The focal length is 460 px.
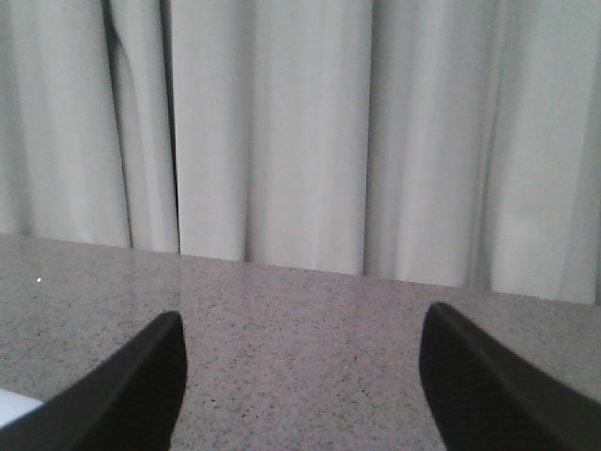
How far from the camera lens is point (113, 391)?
0.258 feet

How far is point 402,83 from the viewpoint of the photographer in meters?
0.568

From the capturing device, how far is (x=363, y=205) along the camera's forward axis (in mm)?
610

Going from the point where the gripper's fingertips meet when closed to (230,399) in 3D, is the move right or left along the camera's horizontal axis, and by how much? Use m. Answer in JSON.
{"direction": "left", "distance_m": 0.062}

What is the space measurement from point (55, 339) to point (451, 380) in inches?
18.00

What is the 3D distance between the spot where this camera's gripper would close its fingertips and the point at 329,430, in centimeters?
27.7

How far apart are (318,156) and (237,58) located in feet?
0.526

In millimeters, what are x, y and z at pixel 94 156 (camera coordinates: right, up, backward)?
(-291, 82, -643)

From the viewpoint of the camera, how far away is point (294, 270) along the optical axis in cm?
63.6

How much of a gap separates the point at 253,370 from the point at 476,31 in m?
0.444

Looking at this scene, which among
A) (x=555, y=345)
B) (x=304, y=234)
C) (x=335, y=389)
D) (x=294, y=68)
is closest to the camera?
(x=335, y=389)

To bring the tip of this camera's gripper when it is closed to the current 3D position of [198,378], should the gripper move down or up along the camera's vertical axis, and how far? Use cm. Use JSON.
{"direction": "down", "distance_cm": 11.2}

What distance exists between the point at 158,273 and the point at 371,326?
0.935 ft

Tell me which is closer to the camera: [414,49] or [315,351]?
[315,351]

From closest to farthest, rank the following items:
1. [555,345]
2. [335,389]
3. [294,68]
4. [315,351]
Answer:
[335,389] → [315,351] → [555,345] → [294,68]

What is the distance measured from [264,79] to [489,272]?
39.4 centimetres

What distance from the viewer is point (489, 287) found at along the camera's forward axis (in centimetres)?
62.3

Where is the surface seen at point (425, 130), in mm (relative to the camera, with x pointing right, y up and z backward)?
(149, 105, -564)

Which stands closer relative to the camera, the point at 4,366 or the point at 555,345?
the point at 4,366

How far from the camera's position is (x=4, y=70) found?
0.643m

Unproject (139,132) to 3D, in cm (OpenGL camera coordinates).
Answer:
(-22.6, 11.3, -63.4)

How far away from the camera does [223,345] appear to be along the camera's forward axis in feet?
1.503

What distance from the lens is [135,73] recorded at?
1.982 feet

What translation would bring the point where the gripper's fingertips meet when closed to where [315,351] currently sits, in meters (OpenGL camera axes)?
(0.011, -0.103, -0.339)

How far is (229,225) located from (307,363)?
26.4 centimetres

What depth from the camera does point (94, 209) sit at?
2.192ft

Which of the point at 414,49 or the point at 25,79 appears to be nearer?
the point at 414,49
